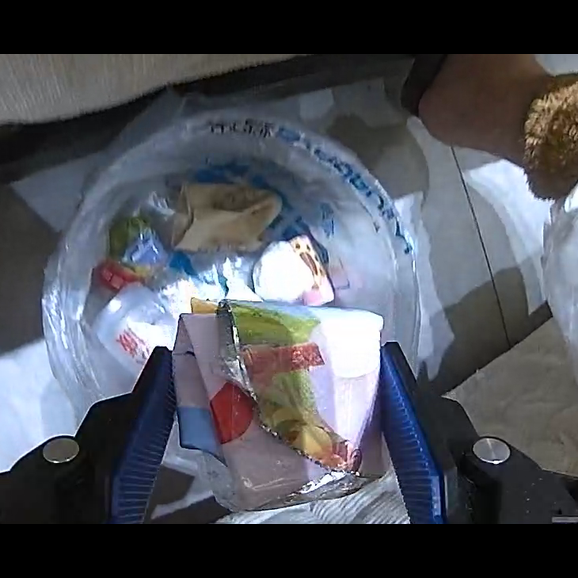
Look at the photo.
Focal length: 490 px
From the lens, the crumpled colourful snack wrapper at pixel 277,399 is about 10 centimeters away.
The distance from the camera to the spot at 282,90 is 43 centimeters.
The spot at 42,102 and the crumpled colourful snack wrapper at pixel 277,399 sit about 9 centimeters from each other.
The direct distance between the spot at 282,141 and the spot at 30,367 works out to 30 centimeters.
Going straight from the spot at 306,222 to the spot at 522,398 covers 24 centimeters.
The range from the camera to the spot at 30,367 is 40 centimeters.
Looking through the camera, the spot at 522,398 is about 36 centimeters away.
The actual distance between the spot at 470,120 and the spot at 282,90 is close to 17 centimeters.
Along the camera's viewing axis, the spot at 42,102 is 11 centimeters out.
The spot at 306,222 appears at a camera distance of 42 centimeters.
